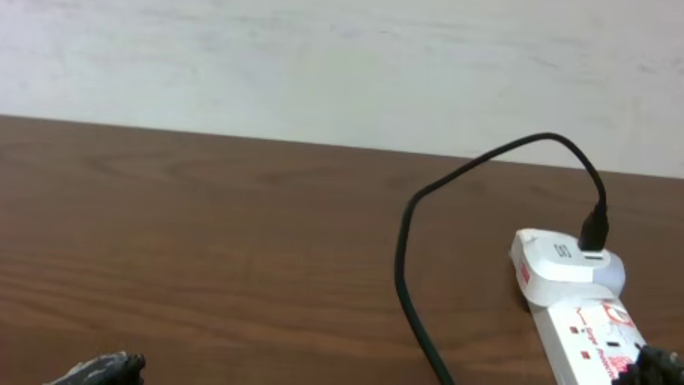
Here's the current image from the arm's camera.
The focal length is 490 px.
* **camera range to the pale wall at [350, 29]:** 55 centimeters
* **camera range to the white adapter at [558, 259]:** 32 centimeters
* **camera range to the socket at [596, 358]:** 29 centimeters
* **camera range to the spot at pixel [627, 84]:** 54 centimeters
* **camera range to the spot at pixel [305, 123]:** 60 centimeters
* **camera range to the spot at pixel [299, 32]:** 56 centimeters
